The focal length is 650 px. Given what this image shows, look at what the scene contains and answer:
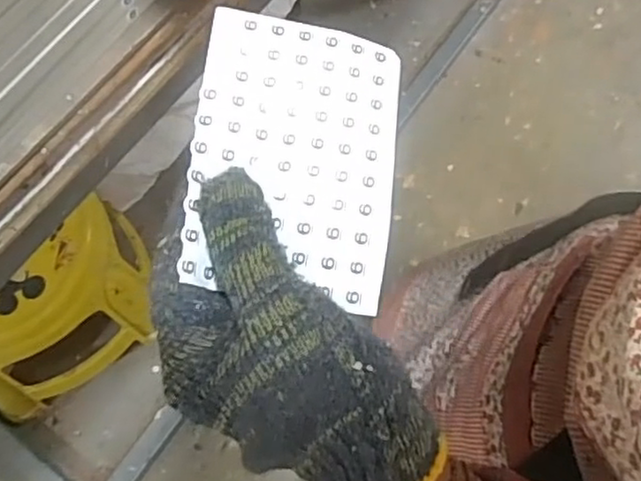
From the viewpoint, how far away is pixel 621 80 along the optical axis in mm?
1319

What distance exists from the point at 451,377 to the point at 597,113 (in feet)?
3.320

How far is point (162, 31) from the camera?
14.18 inches

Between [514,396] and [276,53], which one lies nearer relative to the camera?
[276,53]

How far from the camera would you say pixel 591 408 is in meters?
0.267

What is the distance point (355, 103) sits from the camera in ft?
0.900

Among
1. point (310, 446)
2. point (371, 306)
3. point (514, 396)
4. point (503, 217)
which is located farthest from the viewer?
point (503, 217)

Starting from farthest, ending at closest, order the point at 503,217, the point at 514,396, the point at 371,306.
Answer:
1. the point at 503,217
2. the point at 514,396
3. the point at 371,306

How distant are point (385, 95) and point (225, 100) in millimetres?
71

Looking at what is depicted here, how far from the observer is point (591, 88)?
1.311 m

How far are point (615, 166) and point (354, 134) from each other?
1133 millimetres

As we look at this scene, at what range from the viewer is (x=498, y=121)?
1.282m

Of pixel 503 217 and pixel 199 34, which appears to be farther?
pixel 503 217

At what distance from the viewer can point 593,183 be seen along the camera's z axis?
4.095 ft

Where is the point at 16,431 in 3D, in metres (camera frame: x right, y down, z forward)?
(-0.475, 0.292, 1.035)

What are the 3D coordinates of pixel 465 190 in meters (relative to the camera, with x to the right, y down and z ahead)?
(0.275, -0.101, 1.244)

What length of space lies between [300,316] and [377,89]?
0.112m

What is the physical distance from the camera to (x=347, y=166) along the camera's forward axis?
0.880 ft

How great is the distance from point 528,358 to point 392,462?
18.2 centimetres

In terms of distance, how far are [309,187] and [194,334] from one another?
7.5 centimetres

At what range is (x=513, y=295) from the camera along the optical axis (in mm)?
442

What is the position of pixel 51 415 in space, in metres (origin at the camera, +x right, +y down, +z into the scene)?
(-0.433, 0.274, 1.066)
